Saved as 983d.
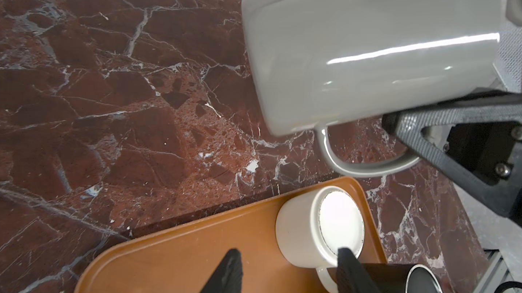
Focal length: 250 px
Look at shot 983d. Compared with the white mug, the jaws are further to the left in the image.
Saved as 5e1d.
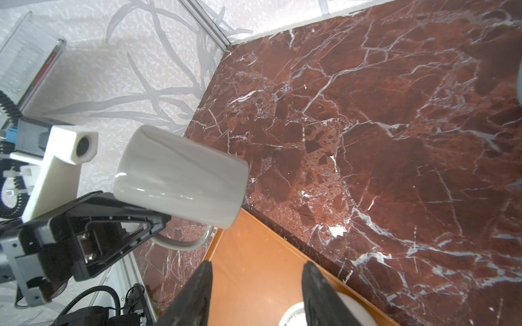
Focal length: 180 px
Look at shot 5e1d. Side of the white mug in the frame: left.
